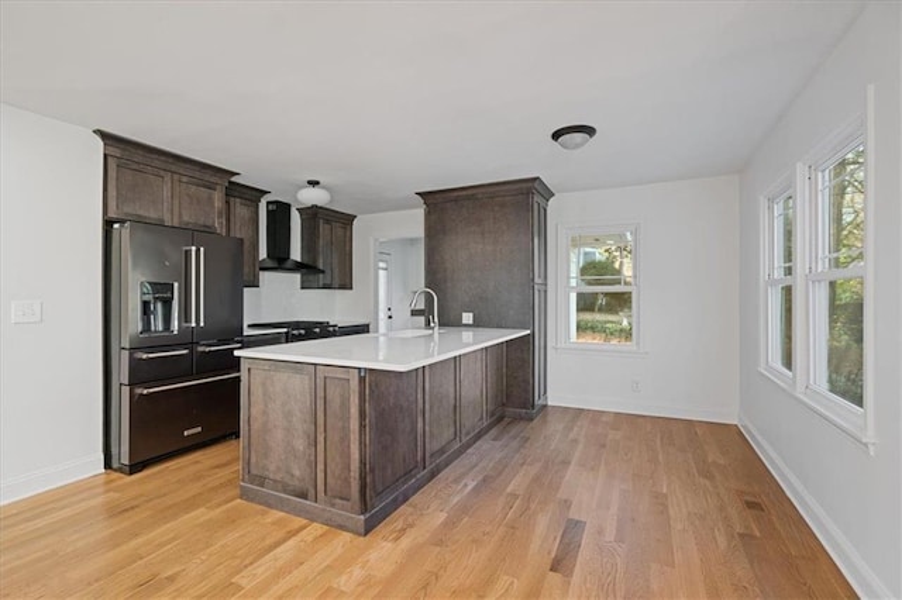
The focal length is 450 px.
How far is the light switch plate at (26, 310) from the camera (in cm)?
278.3
